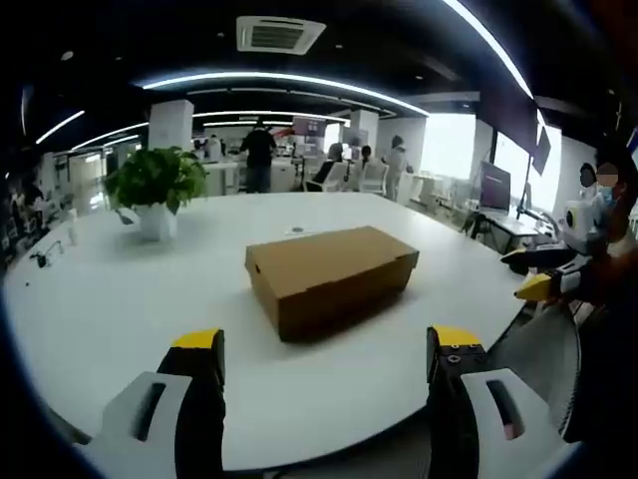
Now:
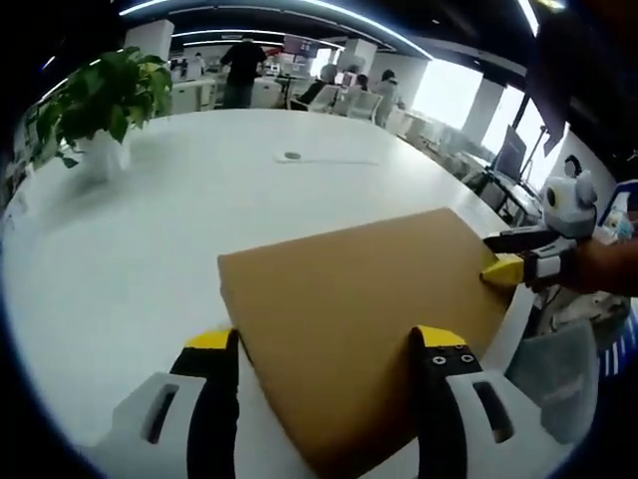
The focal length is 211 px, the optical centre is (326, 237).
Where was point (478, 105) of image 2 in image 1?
[478, 148]
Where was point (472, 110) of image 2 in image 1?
[474, 155]
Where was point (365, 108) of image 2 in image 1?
[375, 179]
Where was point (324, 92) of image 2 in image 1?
[335, 169]
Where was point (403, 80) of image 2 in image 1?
[408, 143]
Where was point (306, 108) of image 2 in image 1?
[320, 187]
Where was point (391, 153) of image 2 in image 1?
[383, 217]
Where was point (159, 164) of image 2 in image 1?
[201, 234]
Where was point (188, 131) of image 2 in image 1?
[220, 211]
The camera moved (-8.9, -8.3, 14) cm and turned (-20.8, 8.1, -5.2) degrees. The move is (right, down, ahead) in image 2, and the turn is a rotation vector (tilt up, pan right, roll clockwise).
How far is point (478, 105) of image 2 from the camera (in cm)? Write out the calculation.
Same point in image 1: (478, 148)
Lens distortion: too large to triangulate
Estimated depth: about 310.3 cm
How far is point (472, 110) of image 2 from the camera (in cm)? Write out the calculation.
Same point in image 1: (474, 155)
Lens distortion: too large to triangulate
Estimated depth: about 328.2 cm
